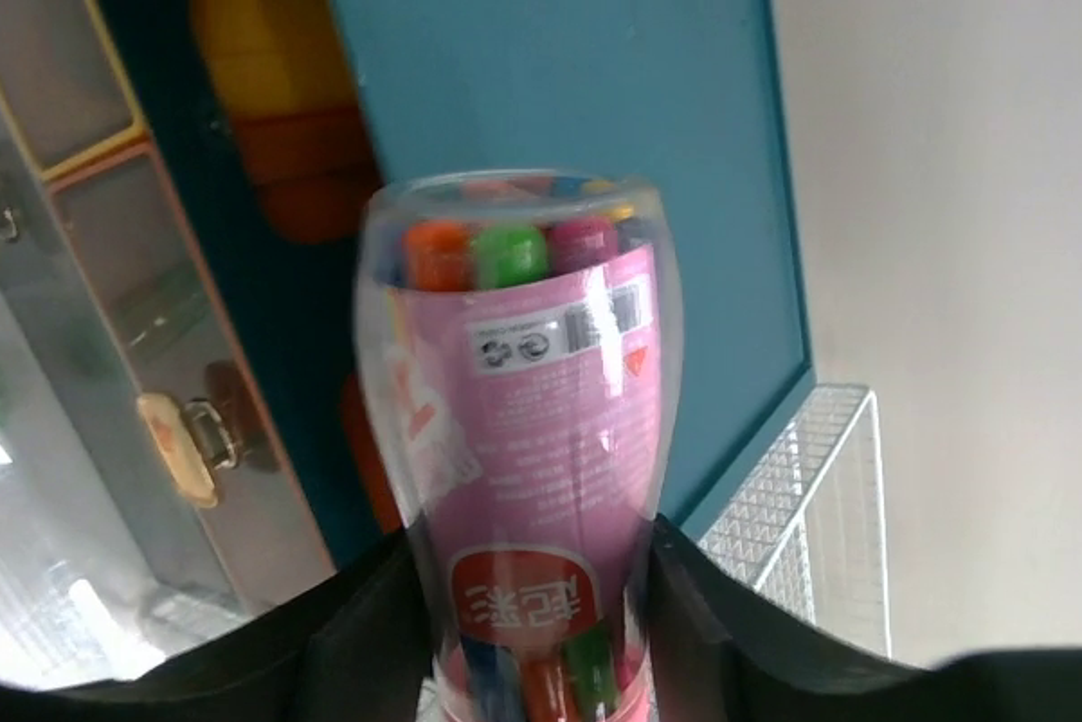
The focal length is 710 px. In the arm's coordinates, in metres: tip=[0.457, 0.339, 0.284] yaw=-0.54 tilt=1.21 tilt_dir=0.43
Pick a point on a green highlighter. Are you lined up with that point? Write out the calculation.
Green highlighter: pixel (589, 649)
Where the gripper would land if lowered straight down: (210, 505)
Gap right in the image ≈ -0.015 m, after correcting for the viewing angle (in raw pixels, the point is right of the landing spot)
Gap up in the image ≈ -0.017 m
Image right, in the arm's axes = (cos(yaw), sin(yaw)) = (cos(-0.54), sin(-0.54)) = (0.858, -0.514)
Image up, in the arm's axes = (-sin(yaw), cos(yaw)) = (0.514, 0.858)
Move = gap right × image right + gap up × image up = -0.015 × (0.858, -0.514) + (-0.017) × (0.514, 0.858) = (-0.022, -0.007) m
Goal = tip + move = (0.457, 0.339) + (-0.022, -0.007) = (0.435, 0.332) m
Length of the move = √((-0.022)² + (-0.007)²) = 0.023 m
Lined up (within 0.02 m)? 0.023 ≥ 0.02, so no
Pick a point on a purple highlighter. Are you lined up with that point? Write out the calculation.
Purple highlighter: pixel (586, 242)
Where the gripper would land if lowered straight down: (210, 505)
Gap right in the image ≈ -0.037 m, after correcting for the viewing angle (in raw pixels, the point is right of the landing spot)
Gap up in the image ≈ 0.046 m
Image right, in the arm's axes = (cos(yaw), sin(yaw)) = (cos(-0.54), sin(-0.54)) = (0.858, -0.514)
Image up, in the arm's axes = (-sin(yaw), cos(yaw)) = (0.514, 0.858)
Move = gap right × image right + gap up × image up = -0.037 × (0.858, -0.514) + 0.046 × (0.514, 0.858) = (-0.008, 0.058) m
Goal = tip + move = (0.457, 0.339) + (-0.008, 0.058) = (0.449, 0.397) m
Length of the move = √((-0.008)² + 0.058²) = 0.059 m
Lined up (within 0.02 m)? 0.059 ≥ 0.02, so no
